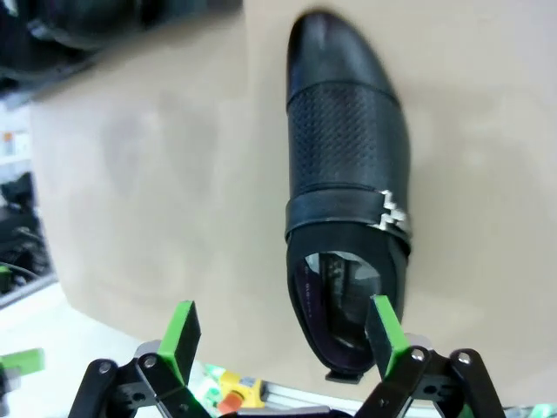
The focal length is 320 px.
The shoe appears at a camera distance of 18.8 centimeters.
The real width of the shoe is roughly 8.1 centimeters.
